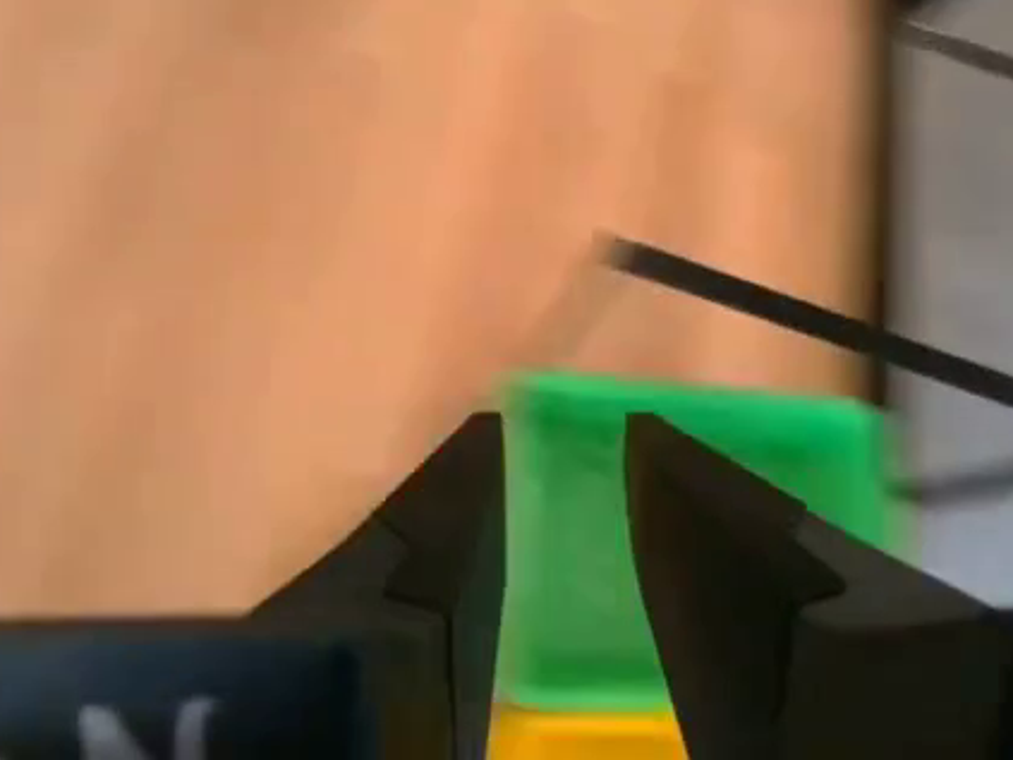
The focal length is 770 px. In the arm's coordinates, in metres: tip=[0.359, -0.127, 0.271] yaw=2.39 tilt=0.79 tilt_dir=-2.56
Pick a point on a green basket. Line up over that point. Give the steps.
Green basket: pixel (813, 439)
Going straight down, the gripper lands at: (374, 597)
Offset right in the picture ≈ 0.179 m
Offset up in the picture ≈ 0.063 m
Picture right, in the arm's axes = (cos(yaw), sin(yaw)) = (cos(2.39), sin(2.39)) = (-0.731, 0.683)
Picture up, in the arm's axes = (-sin(yaw), cos(yaw)) = (-0.683, -0.731)
Move = offset right × picture right + offset up × picture up = 0.179 × (-0.731, 0.683) + 0.063 × (-0.683, -0.731) = (-0.174, 0.076) m
Goal = tip + move = (0.359, -0.127) + (-0.174, 0.076) = (0.185, -0.051) m
Distance to move = √((-0.174)² + 0.076²) = 0.190 m
Lined up before the move (within 0.02 m)? 0.190 ≥ 0.02, so no
